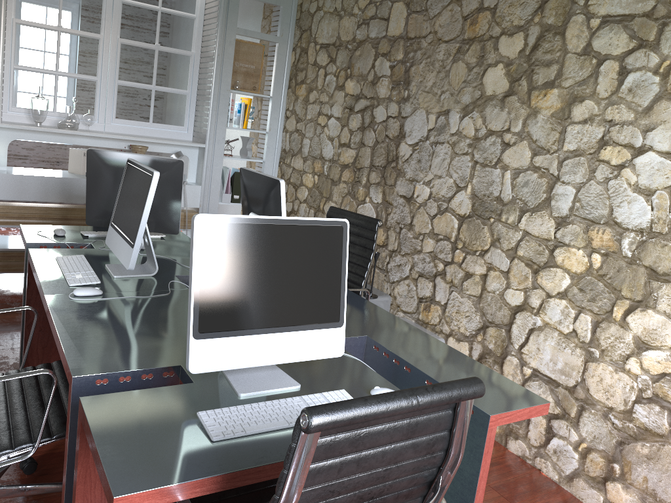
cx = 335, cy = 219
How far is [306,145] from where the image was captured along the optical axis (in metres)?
4.78

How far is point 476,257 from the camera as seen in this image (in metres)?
3.16

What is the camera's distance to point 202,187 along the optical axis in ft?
16.0

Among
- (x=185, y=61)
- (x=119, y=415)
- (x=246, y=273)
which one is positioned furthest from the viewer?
(x=185, y=61)

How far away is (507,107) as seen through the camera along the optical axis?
3.01 m

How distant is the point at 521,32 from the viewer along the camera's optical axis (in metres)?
2.95

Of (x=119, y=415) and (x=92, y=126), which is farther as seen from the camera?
(x=92, y=126)

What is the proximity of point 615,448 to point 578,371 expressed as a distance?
1.12 ft

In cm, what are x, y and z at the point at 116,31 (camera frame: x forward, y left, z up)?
(460, 174, 148)

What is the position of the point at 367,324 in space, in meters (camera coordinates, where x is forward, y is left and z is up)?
(2.31, -0.13, -0.42)

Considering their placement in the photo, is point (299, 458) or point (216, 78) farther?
point (216, 78)

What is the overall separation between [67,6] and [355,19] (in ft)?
7.19

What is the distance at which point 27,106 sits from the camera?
4405 mm

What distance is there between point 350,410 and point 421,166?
2.71 metres

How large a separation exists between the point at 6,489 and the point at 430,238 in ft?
7.89

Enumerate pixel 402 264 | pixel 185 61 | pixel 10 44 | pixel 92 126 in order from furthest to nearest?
pixel 185 61
pixel 92 126
pixel 10 44
pixel 402 264

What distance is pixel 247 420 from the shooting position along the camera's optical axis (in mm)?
1431

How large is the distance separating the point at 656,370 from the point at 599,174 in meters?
0.85

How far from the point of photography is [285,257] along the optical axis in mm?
1643

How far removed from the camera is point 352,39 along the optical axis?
4.28m

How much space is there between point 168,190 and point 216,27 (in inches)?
85.2

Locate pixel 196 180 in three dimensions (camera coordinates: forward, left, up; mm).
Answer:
(5030, 1207, 335)

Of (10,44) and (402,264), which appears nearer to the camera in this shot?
(402,264)
